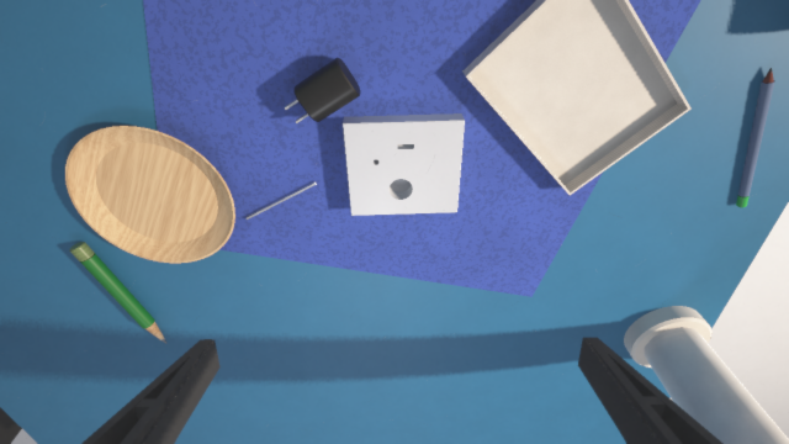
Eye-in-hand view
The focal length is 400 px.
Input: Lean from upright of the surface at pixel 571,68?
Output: 90 degrees
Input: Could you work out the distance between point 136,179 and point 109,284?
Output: 5.1 inches
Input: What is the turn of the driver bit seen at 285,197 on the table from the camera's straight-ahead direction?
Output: 64 degrees
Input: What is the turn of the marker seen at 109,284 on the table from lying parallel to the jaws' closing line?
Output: 75 degrees
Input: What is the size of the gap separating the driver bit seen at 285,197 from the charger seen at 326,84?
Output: 2.3 inches
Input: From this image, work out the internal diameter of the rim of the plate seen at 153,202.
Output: 5.3 inches
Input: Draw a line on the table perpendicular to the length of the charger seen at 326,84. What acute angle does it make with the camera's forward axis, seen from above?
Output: 31 degrees
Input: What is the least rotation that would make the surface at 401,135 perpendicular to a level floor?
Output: 90 degrees
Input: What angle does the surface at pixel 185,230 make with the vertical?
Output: 90 degrees
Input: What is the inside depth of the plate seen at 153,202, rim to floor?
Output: 0.4 inches
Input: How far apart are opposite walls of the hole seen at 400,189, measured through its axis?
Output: 0.8 inches
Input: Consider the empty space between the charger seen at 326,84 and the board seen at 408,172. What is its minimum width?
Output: 0.4 inches
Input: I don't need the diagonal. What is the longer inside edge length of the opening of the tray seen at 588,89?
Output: 5.6 inches
